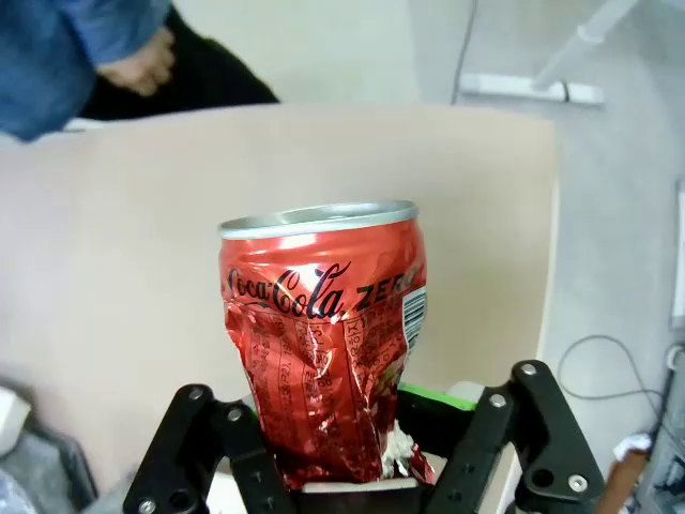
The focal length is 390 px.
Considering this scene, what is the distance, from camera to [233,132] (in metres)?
0.27

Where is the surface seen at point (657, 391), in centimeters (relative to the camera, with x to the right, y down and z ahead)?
(114.8, 46.4, 103.0)

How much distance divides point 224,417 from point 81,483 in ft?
1.32

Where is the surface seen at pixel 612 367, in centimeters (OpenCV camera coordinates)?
(91.1, 35.0, 106.1)

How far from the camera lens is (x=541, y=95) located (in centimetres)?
101.2

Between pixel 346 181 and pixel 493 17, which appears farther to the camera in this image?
pixel 493 17

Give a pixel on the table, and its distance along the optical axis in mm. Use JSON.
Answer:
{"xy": [128, 236], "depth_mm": 293}

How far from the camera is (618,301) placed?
1041 millimetres

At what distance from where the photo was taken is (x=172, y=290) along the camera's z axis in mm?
292

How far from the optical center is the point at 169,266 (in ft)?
0.95

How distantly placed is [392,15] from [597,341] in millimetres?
1235

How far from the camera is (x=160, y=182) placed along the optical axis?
0.929ft

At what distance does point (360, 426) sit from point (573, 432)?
5.9 cm

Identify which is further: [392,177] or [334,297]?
[392,177]

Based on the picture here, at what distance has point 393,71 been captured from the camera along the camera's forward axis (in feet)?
3.51

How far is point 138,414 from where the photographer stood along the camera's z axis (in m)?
0.32

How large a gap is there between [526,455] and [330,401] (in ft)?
0.20

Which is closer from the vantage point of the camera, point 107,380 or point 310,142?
point 310,142
